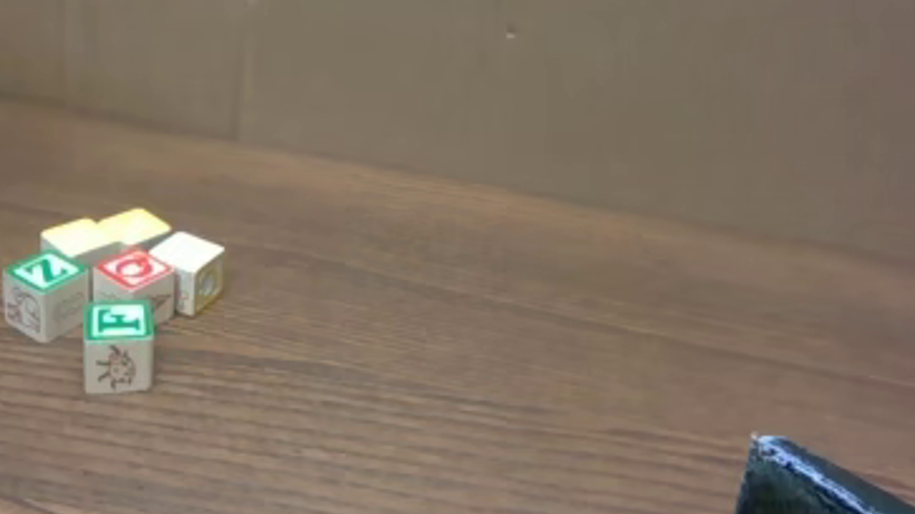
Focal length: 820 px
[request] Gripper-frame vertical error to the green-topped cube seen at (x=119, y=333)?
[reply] down: 0.146 metres
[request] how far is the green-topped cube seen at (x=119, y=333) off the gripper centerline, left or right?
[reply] left: 0.101 metres
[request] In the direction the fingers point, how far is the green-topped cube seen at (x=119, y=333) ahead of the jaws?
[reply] approx. 0.236 metres
